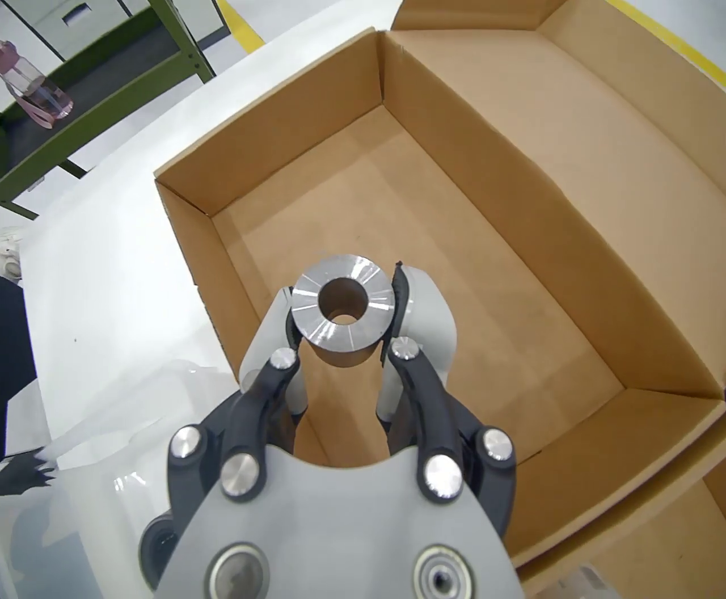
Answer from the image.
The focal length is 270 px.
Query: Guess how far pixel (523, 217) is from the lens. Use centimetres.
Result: 17.4 centimetres, roughly.
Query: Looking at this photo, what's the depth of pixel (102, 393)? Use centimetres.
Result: Pixel (102, 393) sits about 24.6 centimetres away.
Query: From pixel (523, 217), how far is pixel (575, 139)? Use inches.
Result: My estimate is 2.4 inches.
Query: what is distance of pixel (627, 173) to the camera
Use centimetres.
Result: 16.0 centimetres.
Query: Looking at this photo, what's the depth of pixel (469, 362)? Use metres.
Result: It's about 0.188 metres away.
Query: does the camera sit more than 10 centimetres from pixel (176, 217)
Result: Yes
